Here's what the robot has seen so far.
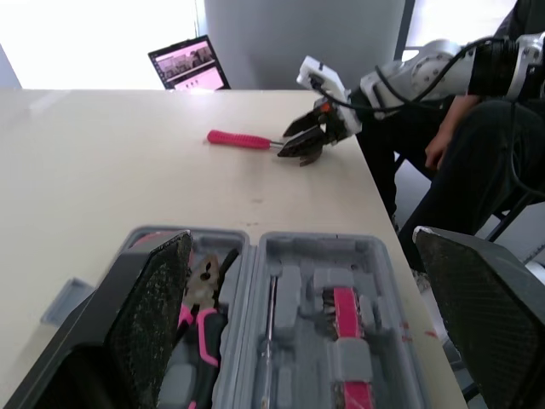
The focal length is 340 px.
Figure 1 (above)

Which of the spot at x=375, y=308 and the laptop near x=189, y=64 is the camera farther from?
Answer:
laptop near x=189, y=64
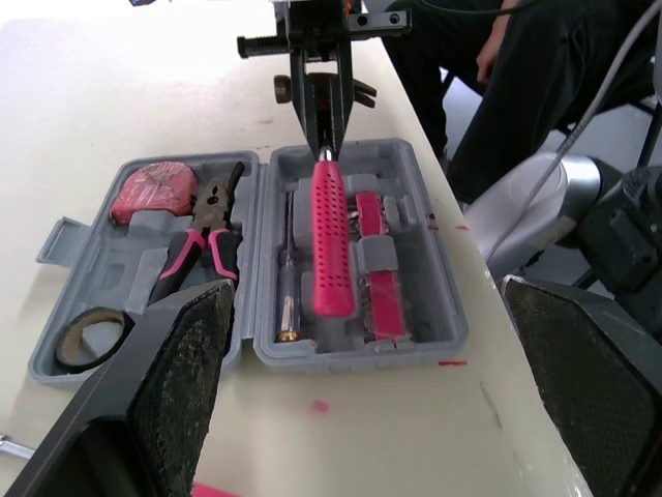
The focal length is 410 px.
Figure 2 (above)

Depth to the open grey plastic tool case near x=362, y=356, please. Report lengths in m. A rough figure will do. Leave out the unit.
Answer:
0.20
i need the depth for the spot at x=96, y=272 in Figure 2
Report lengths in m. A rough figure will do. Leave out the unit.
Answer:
0.26
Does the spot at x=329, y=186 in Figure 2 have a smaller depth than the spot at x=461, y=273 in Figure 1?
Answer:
No.
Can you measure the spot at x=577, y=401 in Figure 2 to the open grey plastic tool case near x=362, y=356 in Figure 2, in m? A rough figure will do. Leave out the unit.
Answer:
0.14
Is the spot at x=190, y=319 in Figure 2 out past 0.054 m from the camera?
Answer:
Yes.
